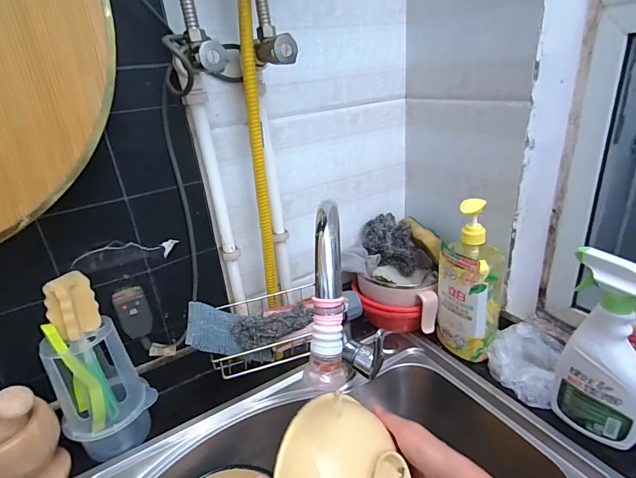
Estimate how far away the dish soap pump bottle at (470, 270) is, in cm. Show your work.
Opposite edges: (476, 197), (468, 361)
True size ≈ 26.1 cm
Size in pixels = √((476 - 468)² + (361 - 197)²) = 164 px
Focal length ≈ 390 px
Depth = focal length · true size / size in pixels = 390 · 26.1 / 164 = 62.1 cm
